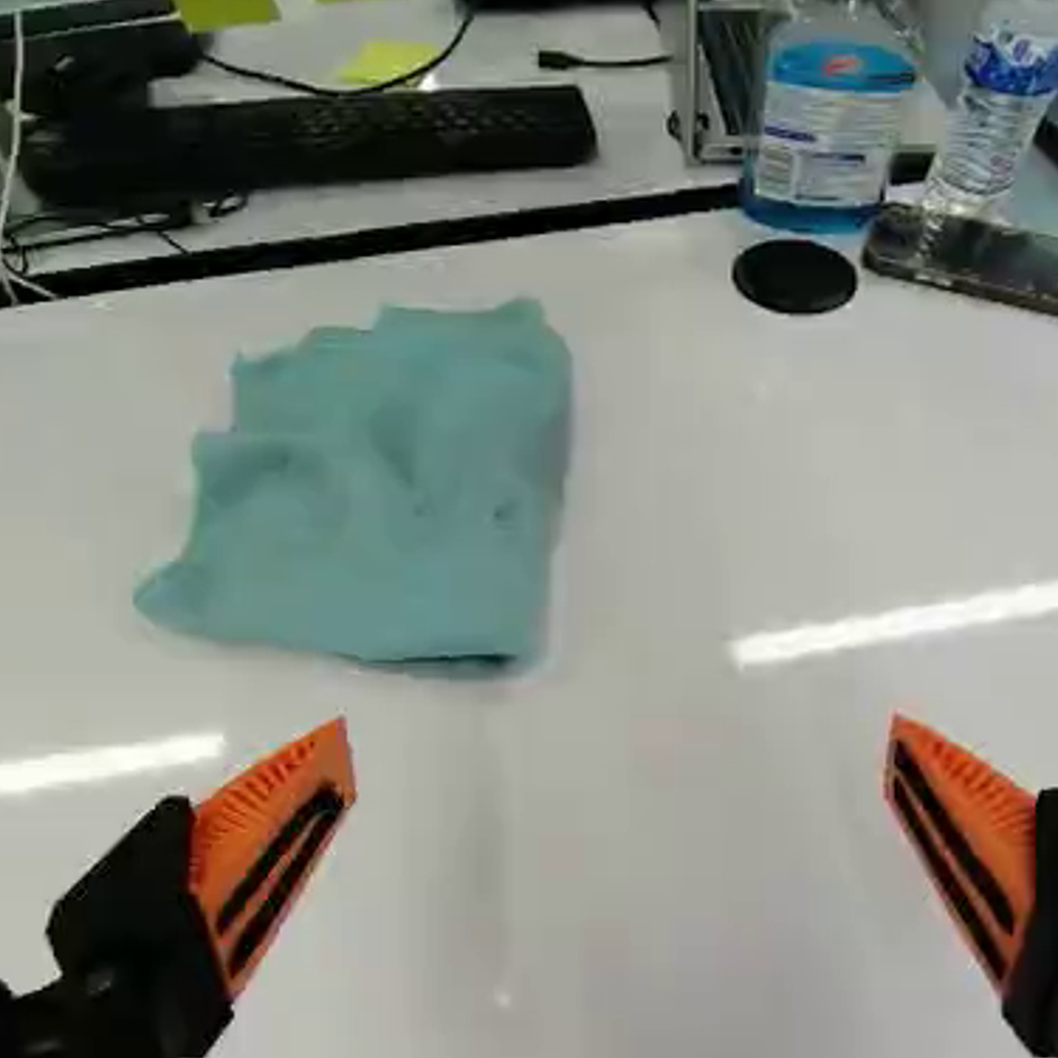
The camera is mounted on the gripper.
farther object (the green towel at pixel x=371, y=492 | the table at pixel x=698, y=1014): green towel
